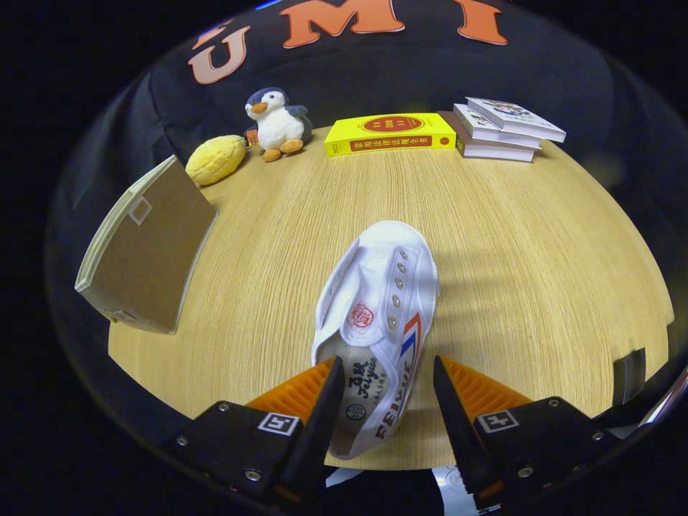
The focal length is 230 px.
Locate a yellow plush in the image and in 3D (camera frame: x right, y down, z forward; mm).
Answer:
(216, 159), at (-318, -267, 456)

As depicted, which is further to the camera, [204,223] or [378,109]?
[378,109]

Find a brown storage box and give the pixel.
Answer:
[146,251]

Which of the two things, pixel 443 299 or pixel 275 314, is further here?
pixel 275 314

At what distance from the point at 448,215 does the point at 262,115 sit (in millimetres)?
483

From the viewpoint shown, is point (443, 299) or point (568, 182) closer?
point (443, 299)

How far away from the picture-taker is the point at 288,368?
20.7 cm

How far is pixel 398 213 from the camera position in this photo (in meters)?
0.297

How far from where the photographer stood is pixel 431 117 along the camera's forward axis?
0.436m

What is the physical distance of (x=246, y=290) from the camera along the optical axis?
0.279 metres

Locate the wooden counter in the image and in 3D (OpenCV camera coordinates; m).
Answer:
[529,258], at (0.214, -0.002, 0.212)

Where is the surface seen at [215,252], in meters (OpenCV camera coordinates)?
(-0.210, -0.012, 0.341)

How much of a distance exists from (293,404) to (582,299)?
306mm

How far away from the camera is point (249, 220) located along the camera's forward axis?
1.205 feet

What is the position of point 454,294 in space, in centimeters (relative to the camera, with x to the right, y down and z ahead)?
(10.8, 4.1, 21.3)

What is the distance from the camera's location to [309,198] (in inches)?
14.28

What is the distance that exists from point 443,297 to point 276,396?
0.181m

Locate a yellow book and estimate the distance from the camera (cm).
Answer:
[390, 133], 39.2 cm

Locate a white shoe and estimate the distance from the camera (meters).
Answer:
[380, 322], 0.144 meters

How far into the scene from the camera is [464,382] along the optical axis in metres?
0.095

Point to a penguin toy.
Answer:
[276,123]

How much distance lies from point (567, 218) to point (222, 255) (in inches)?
21.00

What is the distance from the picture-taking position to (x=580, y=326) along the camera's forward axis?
0.472 feet
